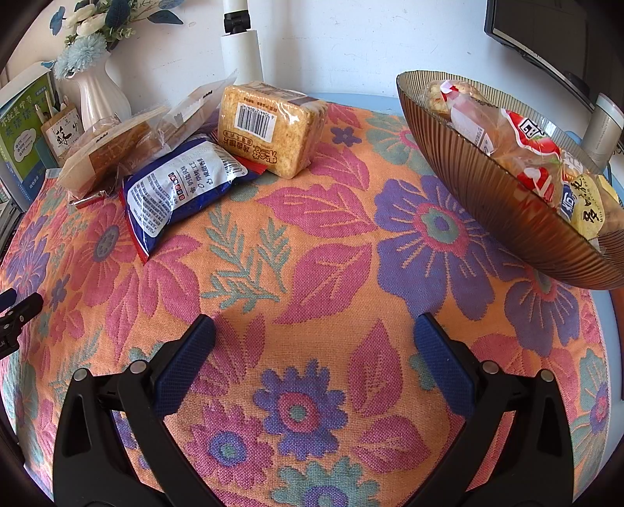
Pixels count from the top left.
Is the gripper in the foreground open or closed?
It is open.
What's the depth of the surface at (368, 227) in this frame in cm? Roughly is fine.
~15 cm
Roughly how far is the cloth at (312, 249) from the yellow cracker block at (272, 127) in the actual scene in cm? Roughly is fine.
~9 cm
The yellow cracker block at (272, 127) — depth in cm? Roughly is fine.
~15 cm
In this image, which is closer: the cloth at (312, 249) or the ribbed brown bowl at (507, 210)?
The ribbed brown bowl
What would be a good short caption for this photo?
Gripper over snacks on a floral tablecloth
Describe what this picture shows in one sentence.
A black gripper reaches over a table covered with a colourful floral cloth, with packaged snacks at the back left and a ribbed brown bowl of more packets on the right.
